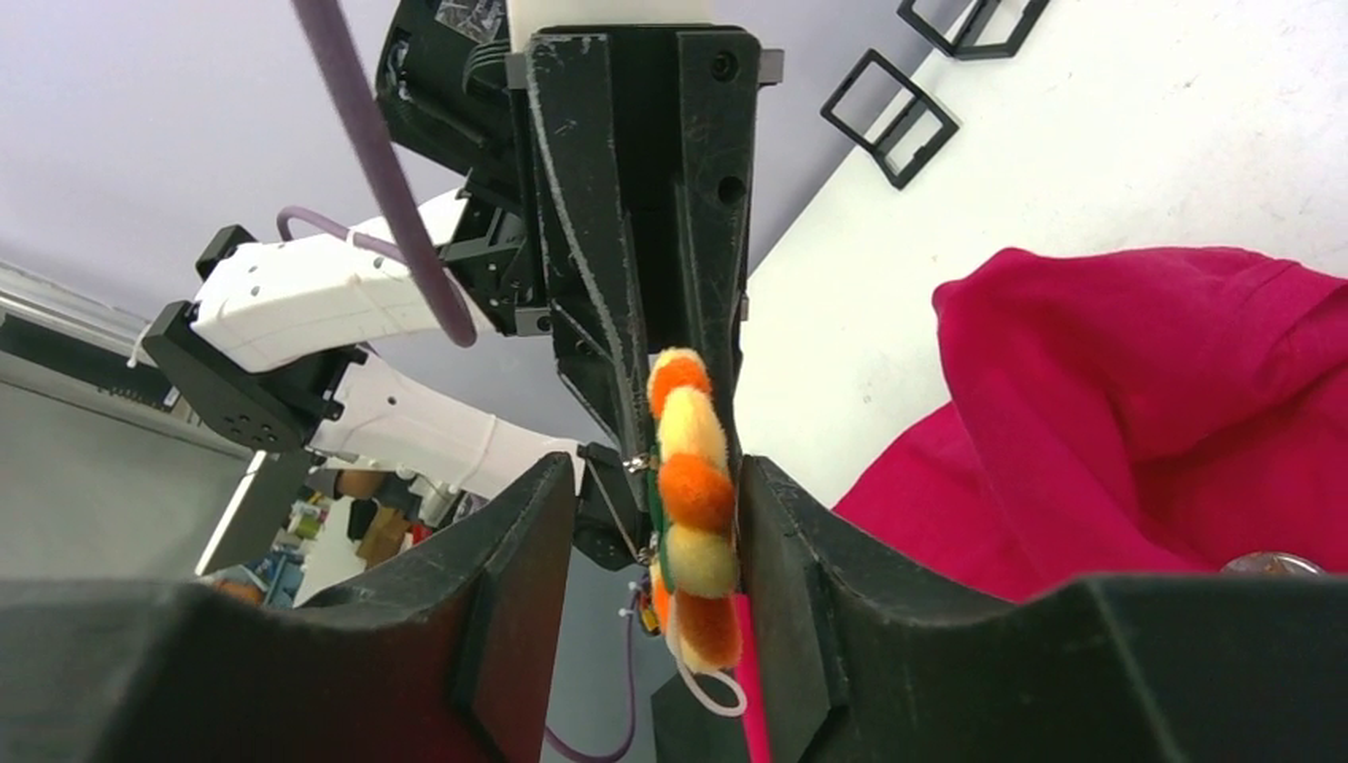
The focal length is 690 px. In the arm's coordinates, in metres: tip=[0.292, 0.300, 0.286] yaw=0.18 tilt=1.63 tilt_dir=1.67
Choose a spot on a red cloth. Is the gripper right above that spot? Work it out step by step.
Red cloth: pixel (1135, 441)
Spot straight below the gripper: (1250, 727)
Offset right in the image ≈ 0.031 m, ignoring height (the point only appears left of the landing spot because of the viewpoint)
Offset up in the image ≈ 0.099 m
Image right, in the arm's axes = (cos(yaw), sin(yaw)) = (cos(0.18), sin(0.18)) = (0.984, 0.179)
Image up, in the arm's axes = (-sin(yaw), cos(yaw)) = (-0.179, 0.984)
Move = offset right × image right + offset up × image up = 0.031 × (0.984, 0.179) + 0.099 × (-0.179, 0.984) = (0.013, 0.103) m
New position = tip + move = (0.292, 0.300) + (0.013, 0.103) = (0.305, 0.403) m
Distance to move = √(0.013² + 0.103²) = 0.104 m
Lined up (within 0.02 m)? 0.104 ≥ 0.02, so no
